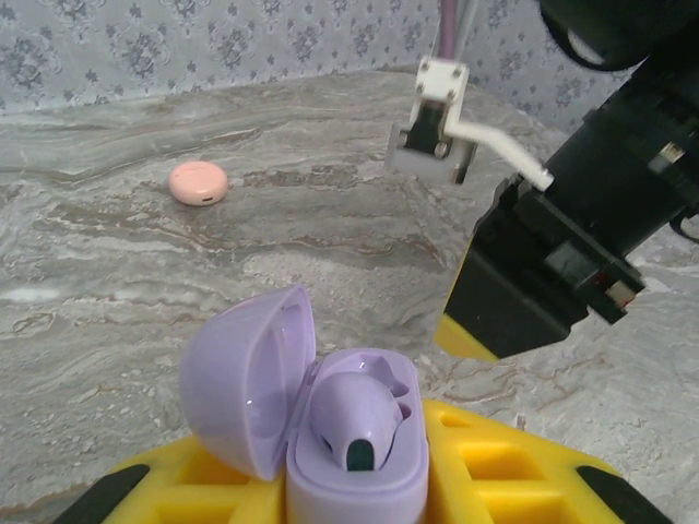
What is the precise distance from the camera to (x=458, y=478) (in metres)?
0.06

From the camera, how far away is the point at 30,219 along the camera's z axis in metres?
0.32

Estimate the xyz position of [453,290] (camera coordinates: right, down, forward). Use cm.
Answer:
(4.8, 1.3, 19.2)

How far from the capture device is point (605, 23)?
0.15 meters

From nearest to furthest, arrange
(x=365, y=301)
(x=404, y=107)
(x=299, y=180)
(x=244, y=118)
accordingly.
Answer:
(x=365, y=301) → (x=299, y=180) → (x=244, y=118) → (x=404, y=107)

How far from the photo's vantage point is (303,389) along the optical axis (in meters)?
0.07

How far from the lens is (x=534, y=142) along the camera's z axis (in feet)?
1.92

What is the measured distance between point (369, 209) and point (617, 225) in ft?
0.83

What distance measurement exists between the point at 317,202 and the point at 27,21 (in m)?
0.33

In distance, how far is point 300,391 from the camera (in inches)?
2.76

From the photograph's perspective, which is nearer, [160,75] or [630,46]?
[630,46]

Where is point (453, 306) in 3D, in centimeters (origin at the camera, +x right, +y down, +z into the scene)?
(4.8, 2.0, 19.5)

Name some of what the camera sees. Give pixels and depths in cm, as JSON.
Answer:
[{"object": "lavender case", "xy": [355, 480], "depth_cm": 5.2}]

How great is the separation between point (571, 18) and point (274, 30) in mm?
507

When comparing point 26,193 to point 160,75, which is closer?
point 26,193

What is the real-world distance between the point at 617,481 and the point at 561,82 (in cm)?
75.0

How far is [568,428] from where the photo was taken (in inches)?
10.69

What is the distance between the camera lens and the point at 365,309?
317 mm
